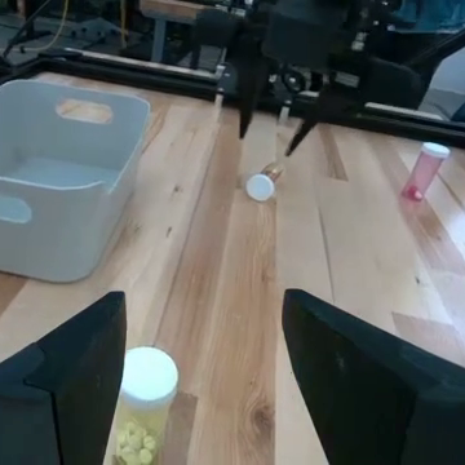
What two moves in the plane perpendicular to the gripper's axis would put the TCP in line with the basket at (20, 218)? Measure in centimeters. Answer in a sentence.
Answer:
To line the gripper up with the basket at (20, 218) in its own frame, it should move 11.1 cm left and 2.8 cm down.
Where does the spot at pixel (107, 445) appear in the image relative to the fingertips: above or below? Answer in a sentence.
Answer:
The spot at pixel (107, 445) appears below the fingertips in the image.
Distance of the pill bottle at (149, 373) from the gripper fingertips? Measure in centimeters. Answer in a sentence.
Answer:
The Euclidean distance from the gripper fingertips to the pill bottle at (149, 373) is 8.6 cm.
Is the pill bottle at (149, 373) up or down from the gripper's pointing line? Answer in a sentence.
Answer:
For pointing at the pill bottle at (149, 373), the required vertical shift in the end effector's frame is down.
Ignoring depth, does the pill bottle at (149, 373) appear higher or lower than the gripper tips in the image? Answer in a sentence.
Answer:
The pill bottle at (149, 373) is lower in the image.
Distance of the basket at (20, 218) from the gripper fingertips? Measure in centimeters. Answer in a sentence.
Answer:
The Euclidean distance from the gripper fingertips to the basket at (20, 218) is 20.3 cm.
